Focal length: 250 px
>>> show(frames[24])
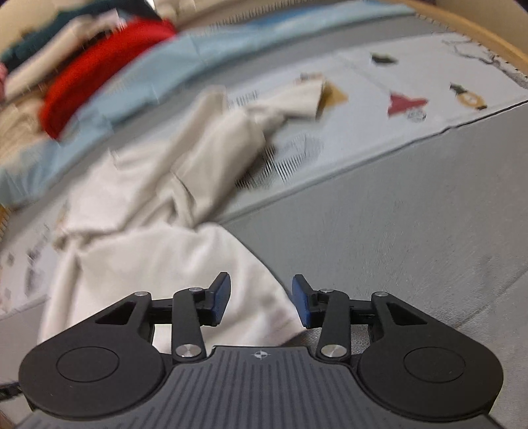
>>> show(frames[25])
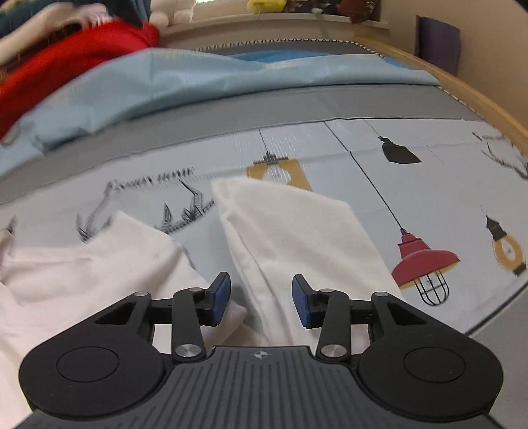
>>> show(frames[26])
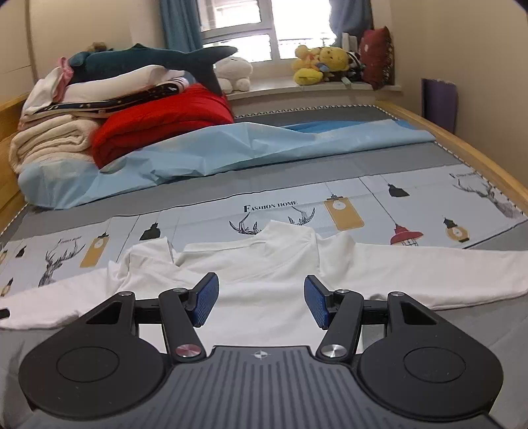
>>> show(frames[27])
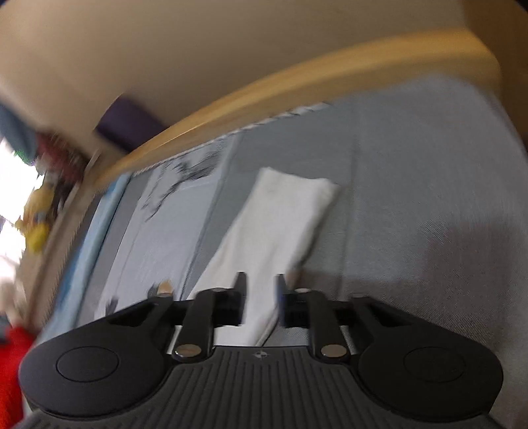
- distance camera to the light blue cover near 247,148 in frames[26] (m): 0.75
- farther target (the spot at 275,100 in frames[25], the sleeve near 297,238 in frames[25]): spot at 275,100 in frames[25]
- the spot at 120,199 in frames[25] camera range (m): 0.26
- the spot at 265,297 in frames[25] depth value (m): 0.14
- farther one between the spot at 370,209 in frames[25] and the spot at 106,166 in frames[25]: spot at 106,166 in frames[25]
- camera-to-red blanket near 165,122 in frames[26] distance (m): 0.76
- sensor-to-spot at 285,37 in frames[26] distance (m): 1.72
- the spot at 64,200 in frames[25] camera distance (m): 0.28
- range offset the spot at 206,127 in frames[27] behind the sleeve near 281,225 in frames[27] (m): 0.20
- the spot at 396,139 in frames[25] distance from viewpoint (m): 0.30
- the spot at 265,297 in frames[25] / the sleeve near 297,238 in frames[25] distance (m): 0.05
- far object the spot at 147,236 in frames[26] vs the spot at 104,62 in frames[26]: spot at 104,62 in frames[26]
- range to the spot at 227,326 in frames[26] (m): 0.34
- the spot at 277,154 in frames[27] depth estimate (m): 0.31
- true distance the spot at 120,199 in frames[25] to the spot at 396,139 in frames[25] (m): 0.38
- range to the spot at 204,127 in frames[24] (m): 0.33
